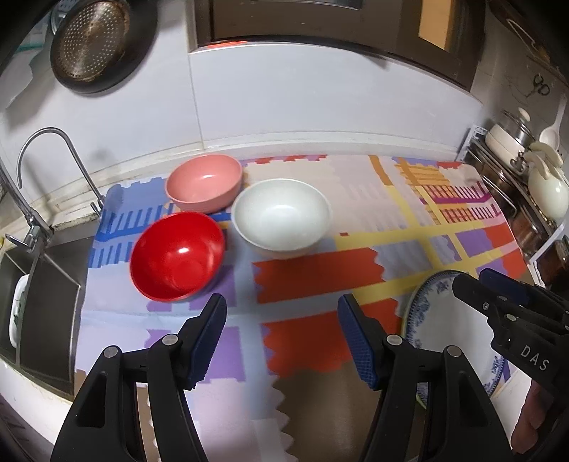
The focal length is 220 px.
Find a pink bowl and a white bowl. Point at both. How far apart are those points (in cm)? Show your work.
Pink bowl: pixel (205, 183), depth ≈ 36.0 cm
White bowl: pixel (281, 217), depth ≈ 33.2 cm
Gap in the image plane ≈ 15.0 cm
Depth gap = 36.0 - 33.2 = 2.8 cm
Straight-line distance = sqrt(gap in the image plane^2 + depth gap^2) = sqrt(15.0^2 + 2.8^2) = 15.3 cm
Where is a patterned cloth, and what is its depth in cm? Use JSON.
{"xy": [320, 270], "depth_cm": 28.5}
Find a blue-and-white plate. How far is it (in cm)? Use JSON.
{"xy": [437, 320], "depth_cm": 22.2}
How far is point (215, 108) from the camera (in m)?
0.33
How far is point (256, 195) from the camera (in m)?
0.31
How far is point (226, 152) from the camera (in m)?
0.39
